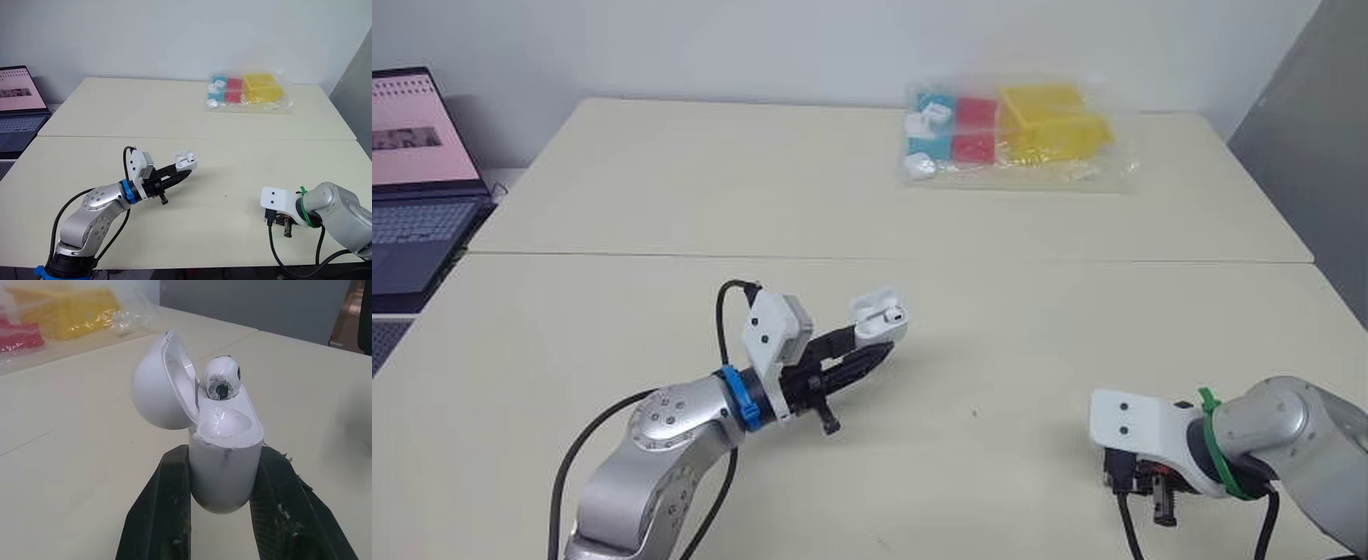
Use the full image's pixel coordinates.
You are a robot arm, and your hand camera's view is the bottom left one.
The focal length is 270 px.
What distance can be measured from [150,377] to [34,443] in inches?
8.58

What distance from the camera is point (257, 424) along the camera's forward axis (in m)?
0.071

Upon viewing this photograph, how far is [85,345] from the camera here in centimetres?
46.3

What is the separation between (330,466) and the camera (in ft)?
0.771

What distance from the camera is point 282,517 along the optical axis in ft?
0.197

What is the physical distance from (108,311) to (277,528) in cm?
55.8

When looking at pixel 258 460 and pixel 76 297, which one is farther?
pixel 76 297

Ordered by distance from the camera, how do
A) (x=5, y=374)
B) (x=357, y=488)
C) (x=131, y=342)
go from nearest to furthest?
(x=357, y=488) < (x=5, y=374) < (x=131, y=342)

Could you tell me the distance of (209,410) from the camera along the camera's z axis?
7.3 centimetres

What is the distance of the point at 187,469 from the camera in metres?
0.073

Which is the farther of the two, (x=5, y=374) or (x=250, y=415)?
(x=5, y=374)

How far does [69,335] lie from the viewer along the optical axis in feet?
1.568

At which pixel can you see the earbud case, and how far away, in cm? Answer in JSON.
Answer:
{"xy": [224, 470], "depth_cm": 6.9}

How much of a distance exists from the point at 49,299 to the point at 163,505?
52.5cm

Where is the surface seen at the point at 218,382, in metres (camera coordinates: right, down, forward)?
(0.009, -0.010, 0.074)

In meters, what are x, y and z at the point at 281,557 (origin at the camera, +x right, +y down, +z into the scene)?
(0.023, 0.033, 0.061)

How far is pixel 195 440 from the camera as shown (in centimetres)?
6.9
